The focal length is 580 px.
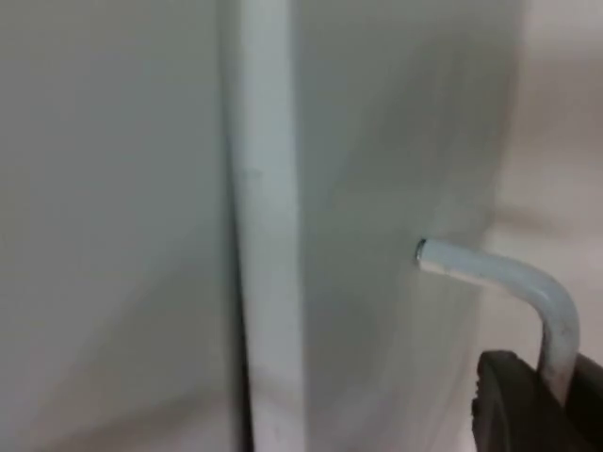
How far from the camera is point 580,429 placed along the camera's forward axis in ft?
0.34

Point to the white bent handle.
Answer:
(528, 293)

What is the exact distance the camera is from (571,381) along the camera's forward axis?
0.353 ft

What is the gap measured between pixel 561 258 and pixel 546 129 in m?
0.03

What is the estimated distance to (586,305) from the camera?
146mm

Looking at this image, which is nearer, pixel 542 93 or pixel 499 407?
pixel 499 407

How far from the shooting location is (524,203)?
5.78 inches

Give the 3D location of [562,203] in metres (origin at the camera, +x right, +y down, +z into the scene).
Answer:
(0.062, -0.008, 0.141)

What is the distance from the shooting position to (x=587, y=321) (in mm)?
147

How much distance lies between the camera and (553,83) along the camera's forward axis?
0.13 metres

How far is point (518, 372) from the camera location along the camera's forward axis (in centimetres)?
10.6

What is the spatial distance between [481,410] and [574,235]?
5.2 cm

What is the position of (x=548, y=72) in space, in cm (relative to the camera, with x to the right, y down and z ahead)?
(5.5, -3.8, 13.3)

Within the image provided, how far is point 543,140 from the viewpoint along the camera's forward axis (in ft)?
0.46
